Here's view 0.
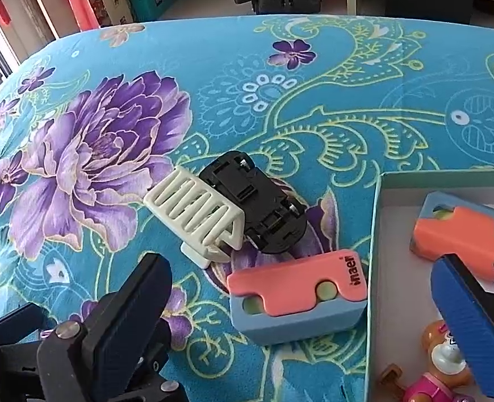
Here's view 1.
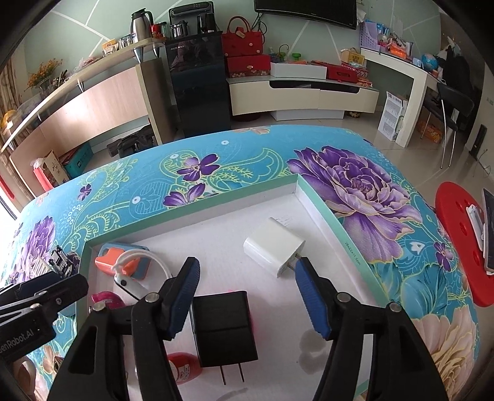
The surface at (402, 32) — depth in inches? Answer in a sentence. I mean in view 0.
Measured from the camera, the surface at (402, 32) is 11.0 inches away.
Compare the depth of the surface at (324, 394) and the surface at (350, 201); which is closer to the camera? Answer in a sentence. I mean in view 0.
Checking the surface at (324, 394) against the surface at (350, 201), the one with less depth is the surface at (324, 394).
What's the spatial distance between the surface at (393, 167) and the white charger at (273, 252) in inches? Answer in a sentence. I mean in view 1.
The surface at (393, 167) and the white charger at (273, 252) sit about 11.8 inches from each other.
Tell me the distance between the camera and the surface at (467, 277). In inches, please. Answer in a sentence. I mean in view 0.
The surface at (467, 277) sits 3.5 inches from the camera.
